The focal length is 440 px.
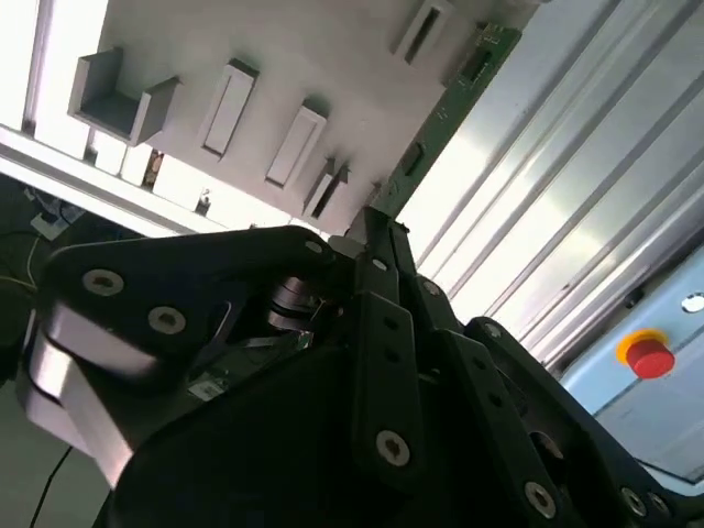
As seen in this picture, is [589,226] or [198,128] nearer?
[198,128]

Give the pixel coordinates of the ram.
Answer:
[440, 109]

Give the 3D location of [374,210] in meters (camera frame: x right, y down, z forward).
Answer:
(0.009, -0.020, 0.172)

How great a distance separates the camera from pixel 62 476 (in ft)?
4.409

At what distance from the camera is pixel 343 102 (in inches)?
10.47

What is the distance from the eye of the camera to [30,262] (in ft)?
4.294

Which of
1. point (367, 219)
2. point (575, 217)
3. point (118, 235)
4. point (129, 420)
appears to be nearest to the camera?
point (129, 420)

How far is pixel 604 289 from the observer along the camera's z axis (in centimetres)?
34.7

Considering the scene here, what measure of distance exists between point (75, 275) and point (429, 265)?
0.935 ft

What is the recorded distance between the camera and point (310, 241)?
0.122m

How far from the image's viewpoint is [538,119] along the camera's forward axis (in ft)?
0.908

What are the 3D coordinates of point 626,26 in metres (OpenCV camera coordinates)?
(0.159, -0.135, 0.248)

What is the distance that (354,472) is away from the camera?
6.1 centimetres

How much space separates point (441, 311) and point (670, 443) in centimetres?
41.9

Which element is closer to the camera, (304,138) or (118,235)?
(304,138)

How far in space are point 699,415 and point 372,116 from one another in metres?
0.385

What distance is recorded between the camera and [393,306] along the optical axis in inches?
4.05

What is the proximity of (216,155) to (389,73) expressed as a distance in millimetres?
117
